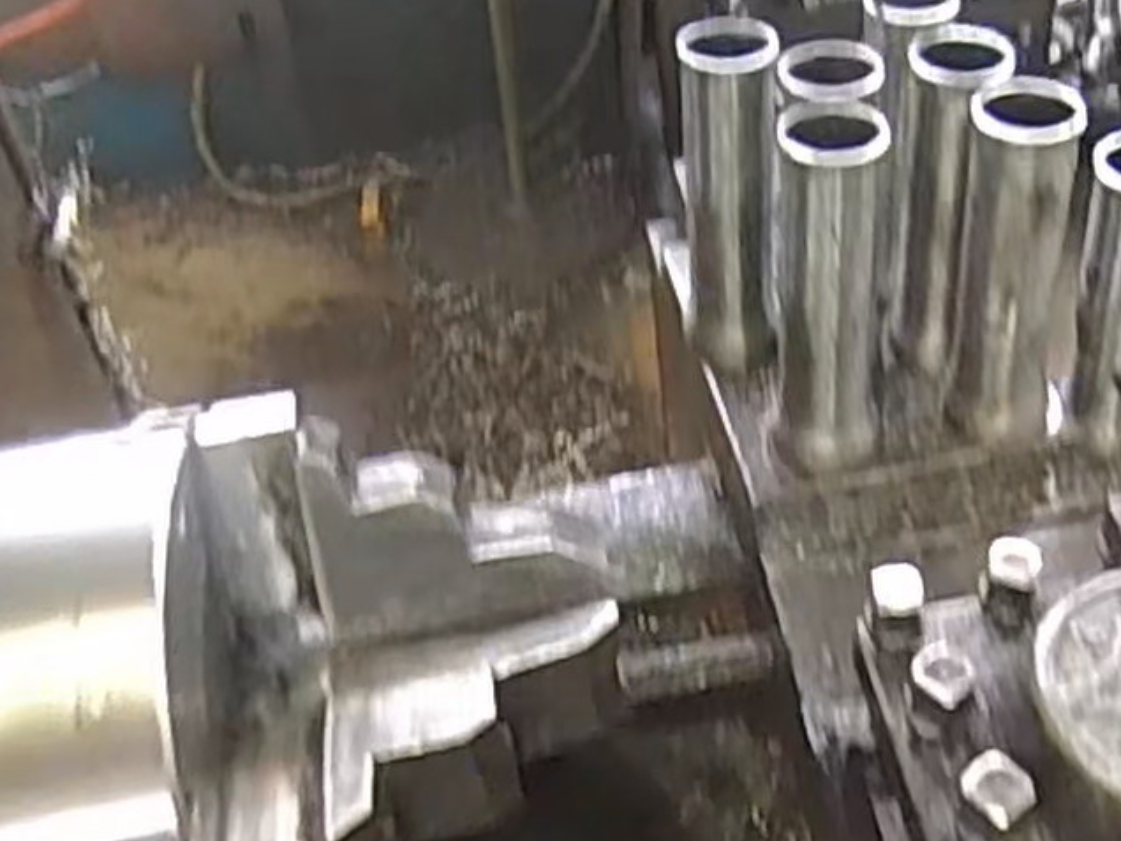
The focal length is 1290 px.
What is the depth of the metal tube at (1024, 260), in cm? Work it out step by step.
Edges: (1031, 76), (1003, 442)
Actual size ≈ 18.2 cm
Size in the image = √((1031 − 1003)² + (442 − 76)²) = 367 px
Depth = focal length × actual size / size in the image = 1290 × 18.2 / 367 = 64.0 cm
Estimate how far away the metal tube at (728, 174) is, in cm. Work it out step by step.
Edges: (726, 14), (726, 374)
Actual size ≈ 19.7 cm
Size in the image = 374 − 14 = 360 px
Depth = focal length × actual size / size in the image = 1290 × 19.7 / 360 = 70.6 cm
